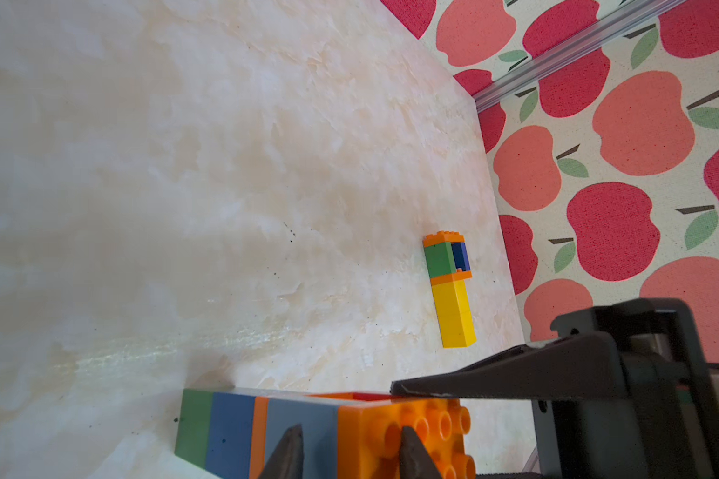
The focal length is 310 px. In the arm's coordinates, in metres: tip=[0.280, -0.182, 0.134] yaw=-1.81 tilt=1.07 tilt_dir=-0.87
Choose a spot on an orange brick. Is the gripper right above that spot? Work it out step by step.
Orange brick: at (369, 422)
Where the gripper would land: (350, 439)
Gap right in the image ≈ -0.003 m
Gap up in the image ≈ 0.005 m
Image right, in the arm's axes = (cos(yaw), sin(yaw)) = (cos(-1.81), sin(-1.81)) = (-0.237, -0.972)
Image up, in the arm's axes = (-sin(yaw), cos(yaw)) = (0.972, -0.237)
Move = gap right × image right + gap up × image up = -0.003 × (-0.237, -0.972) + 0.005 × (0.972, -0.237) = (0.006, 0.002) m
Target = tip + move = (0.280, -0.182) + (0.006, 0.002) = (0.286, -0.180) m
Length of the move = √(0.006² + 0.002²) = 0.006 m
Lined up (within 0.02 m)? 0.006 < 0.02, so yes
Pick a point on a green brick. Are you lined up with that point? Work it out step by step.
Green brick: at (193, 436)
Where the gripper would land: (350, 439)
Gap right in the image ≈ -0.004 m
Gap up in the image ≈ -0.010 m
Image right, in the arm's axes = (cos(yaw), sin(yaw)) = (cos(-1.81), sin(-1.81)) = (-0.237, -0.972)
Image up, in the arm's axes = (-sin(yaw), cos(yaw)) = (0.972, -0.237)
Move = gap right × image right + gap up × image up = -0.004 × (-0.237, -0.972) + (-0.010) × (0.972, -0.237) = (-0.009, 0.006) m
Target = tip + move = (0.280, -0.182) + (-0.009, 0.006) = (0.271, -0.176) m
Length of the move = √((-0.009)² + 0.006²) = 0.011 m
Lined up (within 0.02 m)? 0.011 < 0.02, so yes
